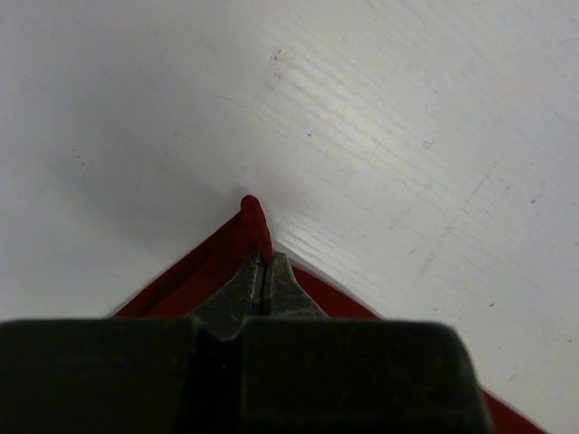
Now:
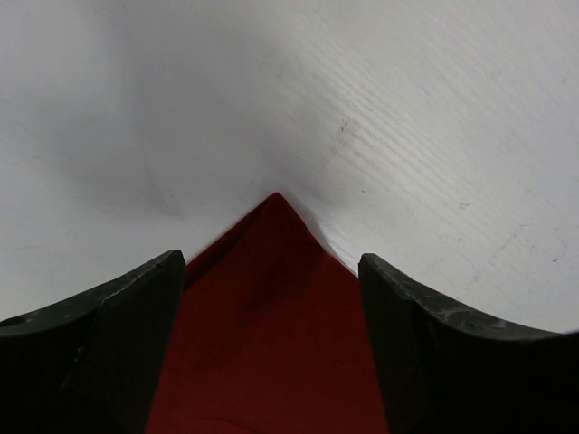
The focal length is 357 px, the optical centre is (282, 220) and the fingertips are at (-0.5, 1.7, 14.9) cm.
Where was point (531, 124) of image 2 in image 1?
[496, 38]
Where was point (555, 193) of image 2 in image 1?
[528, 122]
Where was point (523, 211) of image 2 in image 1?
[494, 145]
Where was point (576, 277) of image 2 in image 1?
[556, 218]
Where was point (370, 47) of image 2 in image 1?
out of view
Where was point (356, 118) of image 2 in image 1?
[291, 43]
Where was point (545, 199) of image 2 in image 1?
[517, 129]
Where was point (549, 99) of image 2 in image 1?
[515, 7]
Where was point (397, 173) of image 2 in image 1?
[347, 109]
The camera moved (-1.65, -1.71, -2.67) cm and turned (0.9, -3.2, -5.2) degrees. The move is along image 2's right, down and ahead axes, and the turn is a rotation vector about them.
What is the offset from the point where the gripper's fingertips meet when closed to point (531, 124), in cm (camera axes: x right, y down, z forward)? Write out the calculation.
In image 1: (496, 38)
Lens distortion: small
Corrected for the turn = (496, 38) rotated by (-0.9, 3.2, 5.2) degrees = (538, 60)
Shift in y = 60 − 124 = -64 px
Pixels from centre = 60 − 220 = -160 px
Depth = (focal length × move down − pixels from centre × move ahead) / shift = (357 × (-1.71) − (-160) × (-2.67)) / (-64) = (-610.47 − 427.2) / (-64) = -1037.67 / (-64) = 16.2 cm
Right of the camera ≈ 11.5 cm
Down from the camera ≈ -4.4 cm
Offset = (right, down, depth) − fingertips = (11.5, -4.4, 16.2) − (-0.5, 1.7, 14.9) = (12.0, -6.1, 1.3) cm
Would the fingertips close on that exact spot? no
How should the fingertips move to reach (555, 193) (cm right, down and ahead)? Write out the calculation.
In image 1: (528, 122)
Lens distortion: small
Corrected for the turn = (528, 122) rotated by (-0.9, 3.2, 5.2) degrees = (566, 148)
Shift in y = 148 − 193 = -45 px
Pixels from centre = 148 − 220 = -72 px
Depth = (focal length × move down − pixels from centre × move ahead) / shift = (357 × (-1.71) − (-72) × (-2.67)) / (-45) = (-610.47 − 192.24) / (-45) = -802.71 / (-45) = 17.8 cm
Right of the camera ≈ 13.9 cm
Down from the camera ≈ -1.3 cm
Offset = (right, down, depth) − fingertips = (13.9, -1.3, 17.8) − (-0.5, 1.7, 14.9) = (14.4, -3.0, 2.9) cm
Would the fingertips close on that exact spot? no
